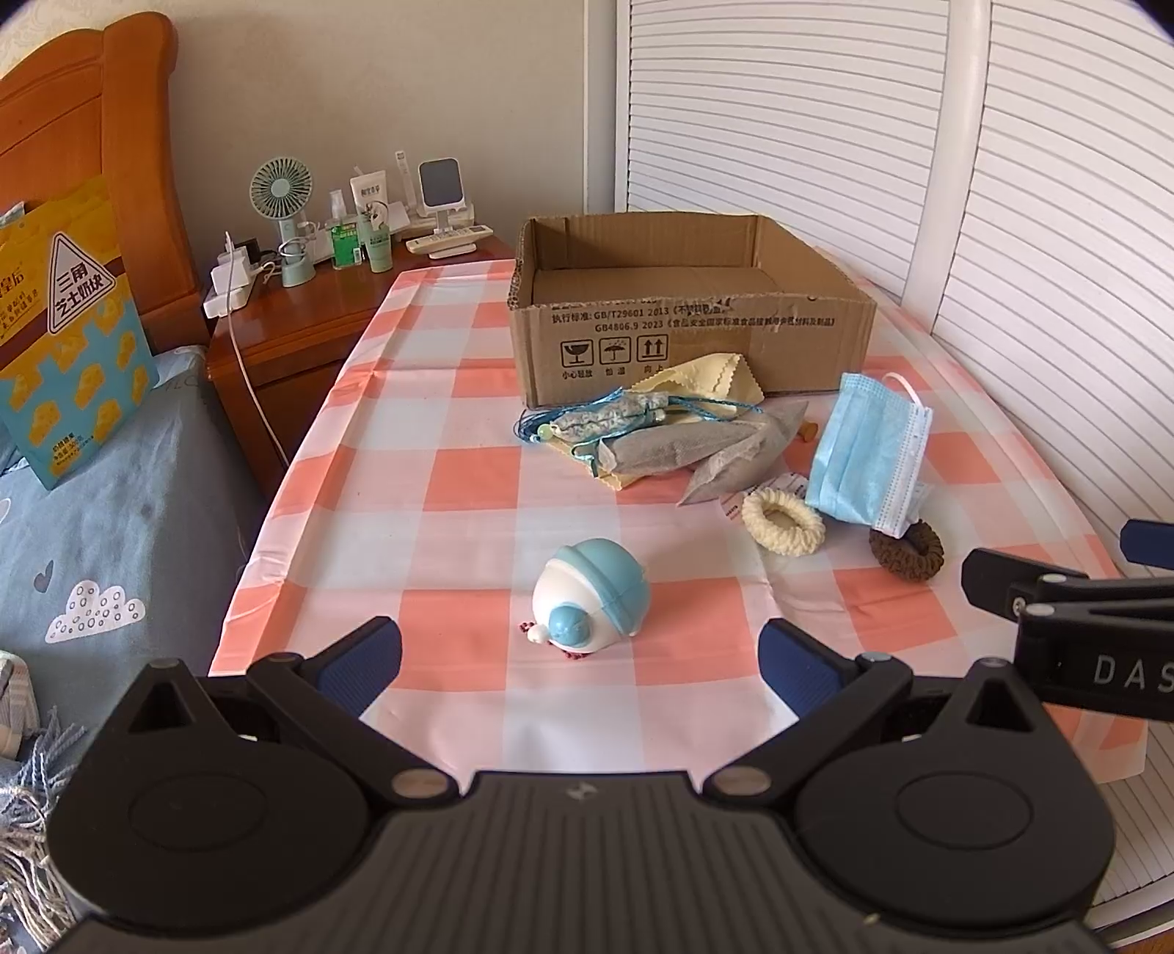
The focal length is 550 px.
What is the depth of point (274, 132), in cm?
70.6
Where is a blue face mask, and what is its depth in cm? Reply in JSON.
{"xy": [870, 452], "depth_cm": 27.2}
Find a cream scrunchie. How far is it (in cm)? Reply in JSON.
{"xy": [800, 538], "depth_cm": 26.5}
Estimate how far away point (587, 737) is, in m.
0.20
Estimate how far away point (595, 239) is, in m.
0.52
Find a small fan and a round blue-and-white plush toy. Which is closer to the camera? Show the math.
Small fan: at (283, 183), depth ≈ 64.7 cm
Round blue-and-white plush toy: at (593, 594), depth ≈ 21.1 cm
Depths: 21.1 < 64.7
Answer: round blue-and-white plush toy
